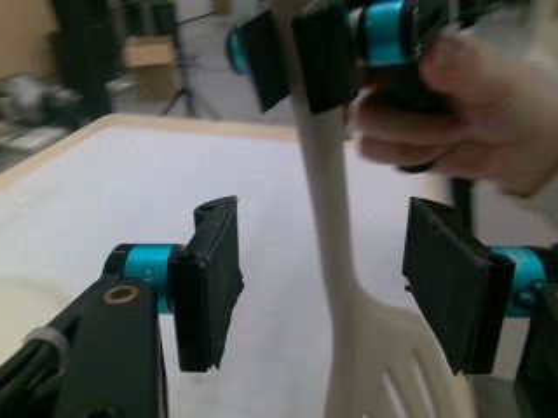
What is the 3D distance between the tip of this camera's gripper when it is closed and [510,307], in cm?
5.4

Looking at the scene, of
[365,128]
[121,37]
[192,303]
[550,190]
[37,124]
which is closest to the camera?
[192,303]

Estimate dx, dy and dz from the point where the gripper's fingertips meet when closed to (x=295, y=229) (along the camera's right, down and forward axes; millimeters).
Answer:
(5, 13, 271)

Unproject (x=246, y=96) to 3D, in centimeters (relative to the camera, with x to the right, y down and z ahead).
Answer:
(-22.3, -78.0, 263.0)

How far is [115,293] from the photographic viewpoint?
0.219 ft

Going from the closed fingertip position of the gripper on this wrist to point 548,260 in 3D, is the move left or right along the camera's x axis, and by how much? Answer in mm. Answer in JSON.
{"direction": "right", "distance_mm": 45}

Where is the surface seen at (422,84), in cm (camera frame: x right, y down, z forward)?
(6.8, -5.9, 17.7)

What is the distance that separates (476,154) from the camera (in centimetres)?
20.9

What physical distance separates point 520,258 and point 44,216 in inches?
17.80

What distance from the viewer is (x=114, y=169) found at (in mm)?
497

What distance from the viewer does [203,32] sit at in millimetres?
4557

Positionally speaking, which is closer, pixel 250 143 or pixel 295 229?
pixel 295 229

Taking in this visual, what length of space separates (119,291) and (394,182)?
432mm

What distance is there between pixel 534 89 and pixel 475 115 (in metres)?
0.036

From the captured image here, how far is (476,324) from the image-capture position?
2.81 inches

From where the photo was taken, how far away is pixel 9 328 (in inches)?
10.84

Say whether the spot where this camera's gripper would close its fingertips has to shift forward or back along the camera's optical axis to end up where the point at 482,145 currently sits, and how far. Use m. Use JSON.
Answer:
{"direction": "forward", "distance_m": 0.093}

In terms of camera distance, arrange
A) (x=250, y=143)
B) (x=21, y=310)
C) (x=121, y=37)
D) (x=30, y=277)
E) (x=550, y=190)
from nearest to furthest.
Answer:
(x=550, y=190) < (x=21, y=310) < (x=30, y=277) < (x=250, y=143) < (x=121, y=37)

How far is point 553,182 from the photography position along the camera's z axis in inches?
8.64

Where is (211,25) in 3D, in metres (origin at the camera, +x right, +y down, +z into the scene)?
(-0.850, -2.331, 4.795)

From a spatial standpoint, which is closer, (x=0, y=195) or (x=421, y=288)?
(x=421, y=288)

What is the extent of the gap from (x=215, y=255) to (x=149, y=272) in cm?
1.4

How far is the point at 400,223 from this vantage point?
1.280ft

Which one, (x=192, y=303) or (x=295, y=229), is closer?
(x=192, y=303)

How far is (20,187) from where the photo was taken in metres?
0.464

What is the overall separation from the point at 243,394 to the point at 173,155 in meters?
0.368

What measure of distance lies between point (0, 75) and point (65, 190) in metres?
2.625
